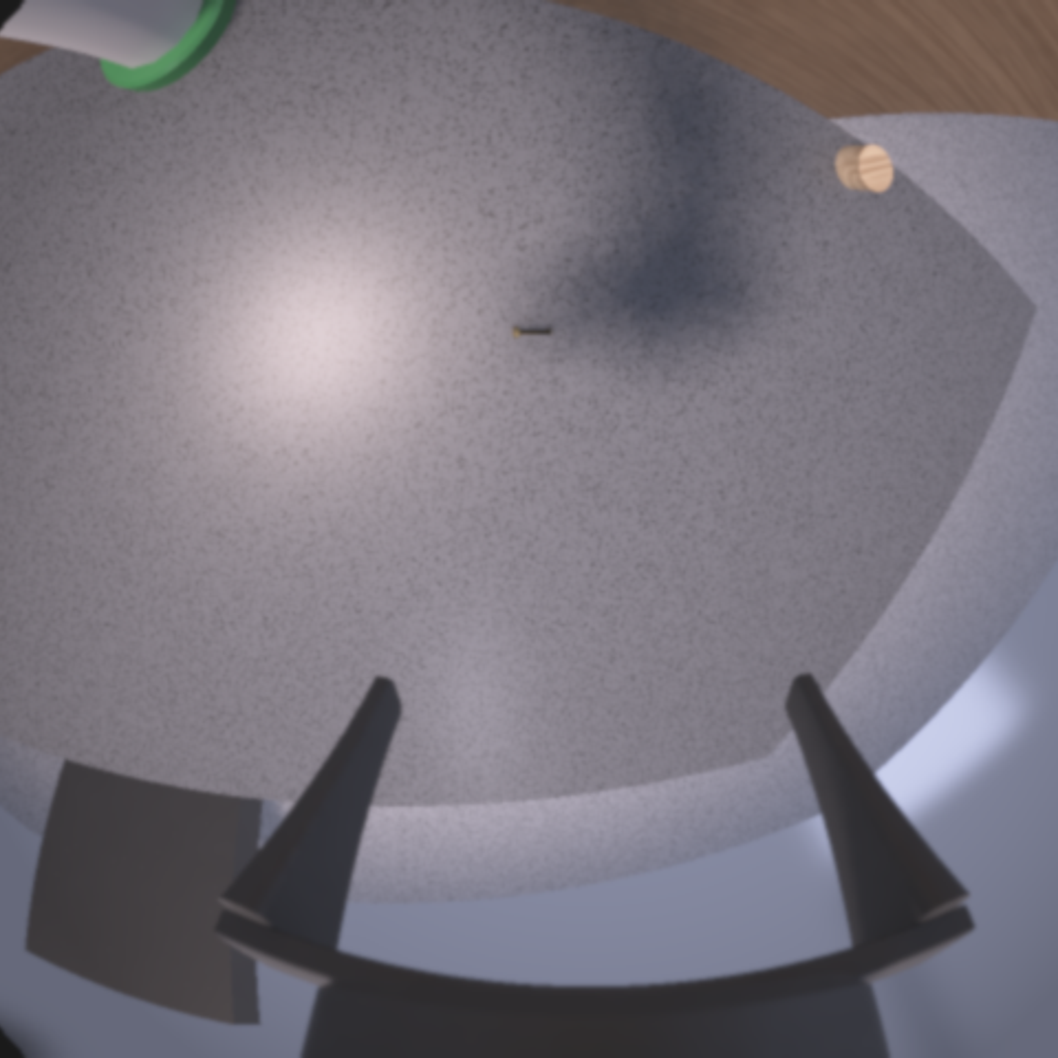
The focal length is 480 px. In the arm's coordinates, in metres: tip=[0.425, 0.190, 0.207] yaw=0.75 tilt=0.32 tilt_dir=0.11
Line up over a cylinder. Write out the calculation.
Cylinder: pixel (865, 168)
Where the gripper would land: (500, 392)
Offset right in the picture ≈ 0.247 m
Offset up in the picture ≈ 0.167 m
Picture right, in the arm's axes = (cos(yaw), sin(yaw)) = (cos(0.75), sin(0.75)) = (0.732, 0.682)
Picture up, in the arm's axes = (-sin(yaw), cos(yaw)) = (-0.682, 0.732)
Move = offset right × picture right + offset up × picture up = 0.247 × (0.732, 0.682) + 0.167 × (-0.682, 0.732) = (0.067, 0.291) m
New position = tip + move = (0.425, 0.190) + (0.067, 0.291) = (0.492, 0.481) m
Distance to move = √(0.067² + 0.291²) = 0.299 m
Already lined up (within 0.02 m)? 0.299 ≥ 0.02, so no
